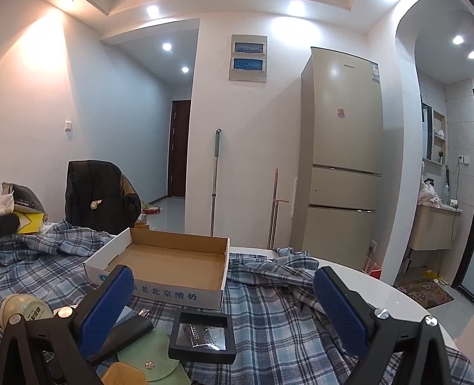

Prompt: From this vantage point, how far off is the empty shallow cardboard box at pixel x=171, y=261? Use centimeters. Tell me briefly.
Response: The empty shallow cardboard box at pixel x=171, y=261 sits about 40.7 centimeters away.

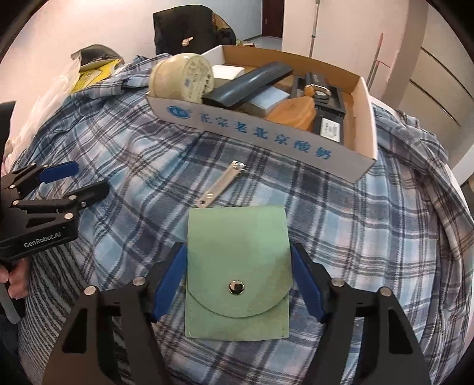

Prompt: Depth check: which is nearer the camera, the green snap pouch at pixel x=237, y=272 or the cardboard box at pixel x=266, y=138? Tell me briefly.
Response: The green snap pouch is closest.

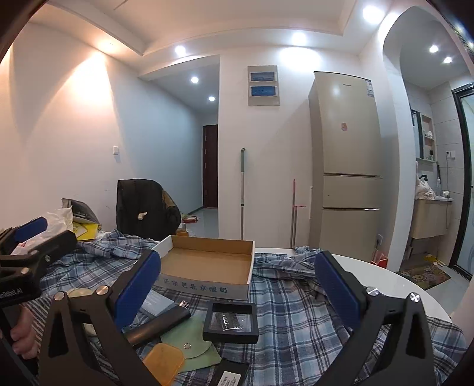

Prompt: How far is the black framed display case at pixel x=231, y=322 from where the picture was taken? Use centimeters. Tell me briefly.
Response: About 20.6 centimeters from the camera.

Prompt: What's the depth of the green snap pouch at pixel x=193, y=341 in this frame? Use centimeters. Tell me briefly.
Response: Its depth is about 18.4 centimeters.

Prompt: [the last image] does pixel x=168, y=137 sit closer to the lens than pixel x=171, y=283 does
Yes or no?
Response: no

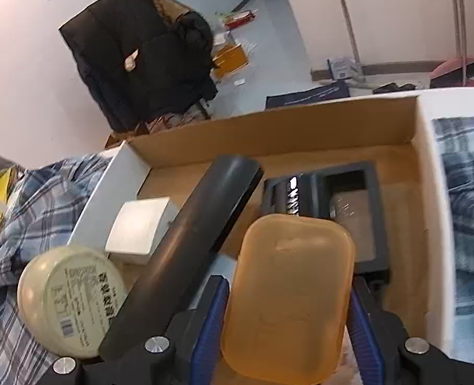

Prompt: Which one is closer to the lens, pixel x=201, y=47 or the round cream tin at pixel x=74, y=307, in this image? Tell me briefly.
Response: the round cream tin at pixel x=74, y=307

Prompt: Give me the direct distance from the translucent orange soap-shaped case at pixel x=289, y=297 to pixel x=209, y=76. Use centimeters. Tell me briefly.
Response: Close to 151.9 centimeters.

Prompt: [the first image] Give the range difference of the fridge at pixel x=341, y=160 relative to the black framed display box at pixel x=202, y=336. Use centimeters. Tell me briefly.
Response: Around 102.7 centimeters, I think.

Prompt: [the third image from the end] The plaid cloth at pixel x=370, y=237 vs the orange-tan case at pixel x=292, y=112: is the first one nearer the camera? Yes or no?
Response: yes

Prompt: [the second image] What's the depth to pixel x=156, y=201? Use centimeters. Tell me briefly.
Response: The camera is 14.6 centimeters from pixel x=156, y=201.

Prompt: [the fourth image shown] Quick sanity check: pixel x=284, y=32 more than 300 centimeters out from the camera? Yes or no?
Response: no

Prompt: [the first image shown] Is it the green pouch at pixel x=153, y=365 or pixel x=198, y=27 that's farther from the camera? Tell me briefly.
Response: pixel x=198, y=27

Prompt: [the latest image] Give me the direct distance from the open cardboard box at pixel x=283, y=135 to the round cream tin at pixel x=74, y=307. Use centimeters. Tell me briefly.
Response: Approximately 17.6 centimeters.

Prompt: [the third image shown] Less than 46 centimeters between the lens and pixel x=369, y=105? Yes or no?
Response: no

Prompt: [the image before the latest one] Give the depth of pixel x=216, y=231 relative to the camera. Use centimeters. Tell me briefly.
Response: Roughly 292.2 centimeters.

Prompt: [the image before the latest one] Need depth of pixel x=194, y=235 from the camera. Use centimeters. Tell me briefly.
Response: Its depth is about 271.9 centimeters.

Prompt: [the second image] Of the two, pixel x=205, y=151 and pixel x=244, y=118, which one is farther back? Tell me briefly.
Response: Pixel x=205, y=151, it's more distant.

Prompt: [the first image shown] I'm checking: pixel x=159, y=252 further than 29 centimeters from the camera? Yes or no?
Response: yes

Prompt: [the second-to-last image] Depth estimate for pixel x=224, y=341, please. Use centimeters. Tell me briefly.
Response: 17.7 centimeters from the camera.

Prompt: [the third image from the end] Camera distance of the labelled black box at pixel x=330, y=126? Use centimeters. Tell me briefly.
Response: I'd estimate 15.7 centimeters.

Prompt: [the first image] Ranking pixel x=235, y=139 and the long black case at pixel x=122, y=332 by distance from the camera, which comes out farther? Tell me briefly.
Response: Pixel x=235, y=139 is the more distant one.

